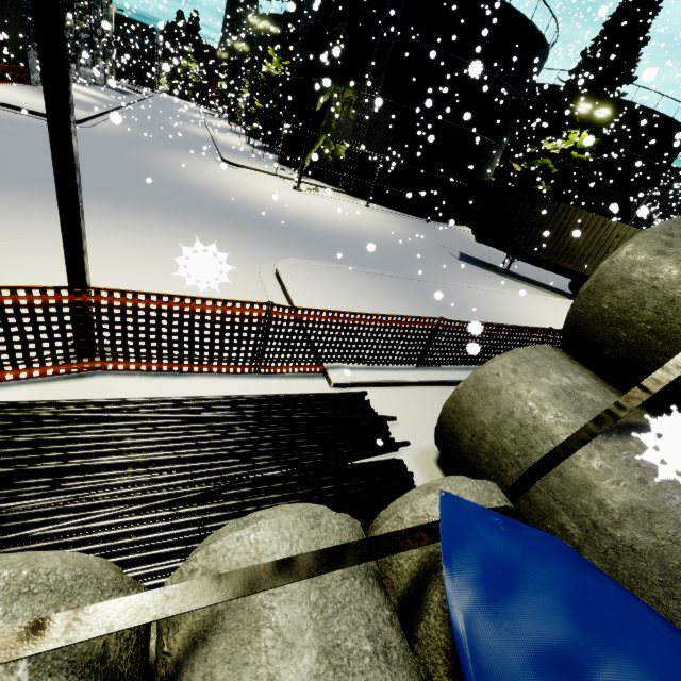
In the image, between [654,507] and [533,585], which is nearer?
[533,585]

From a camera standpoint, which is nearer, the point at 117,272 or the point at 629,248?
the point at 629,248

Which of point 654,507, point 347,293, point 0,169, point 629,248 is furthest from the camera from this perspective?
point 0,169

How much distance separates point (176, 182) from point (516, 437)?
15.6 m

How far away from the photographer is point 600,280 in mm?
3676

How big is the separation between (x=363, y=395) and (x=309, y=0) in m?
30.3

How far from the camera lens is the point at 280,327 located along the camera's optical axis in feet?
15.8

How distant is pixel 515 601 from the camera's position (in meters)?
1.34

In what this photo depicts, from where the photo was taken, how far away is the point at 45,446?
3195mm

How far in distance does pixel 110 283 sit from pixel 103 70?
6335 centimetres

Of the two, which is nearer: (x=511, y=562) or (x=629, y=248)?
(x=511, y=562)

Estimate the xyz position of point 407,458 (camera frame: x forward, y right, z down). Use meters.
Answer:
(4.60, 0.90, 1.59)

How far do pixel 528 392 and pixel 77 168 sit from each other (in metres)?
5.11

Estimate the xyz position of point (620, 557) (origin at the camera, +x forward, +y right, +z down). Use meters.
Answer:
(2.57, 2.12, 1.64)

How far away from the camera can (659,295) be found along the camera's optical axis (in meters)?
3.24

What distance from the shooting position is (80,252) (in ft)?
12.3

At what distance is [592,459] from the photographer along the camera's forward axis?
297 centimetres

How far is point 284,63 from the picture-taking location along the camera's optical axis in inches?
1305

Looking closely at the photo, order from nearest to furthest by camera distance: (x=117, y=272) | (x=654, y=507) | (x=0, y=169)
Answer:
1. (x=654, y=507)
2. (x=117, y=272)
3. (x=0, y=169)

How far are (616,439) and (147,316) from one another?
504 cm

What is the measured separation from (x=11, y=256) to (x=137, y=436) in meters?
5.25

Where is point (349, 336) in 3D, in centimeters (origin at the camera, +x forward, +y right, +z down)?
(539, 14, -6)

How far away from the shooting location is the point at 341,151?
23.6m
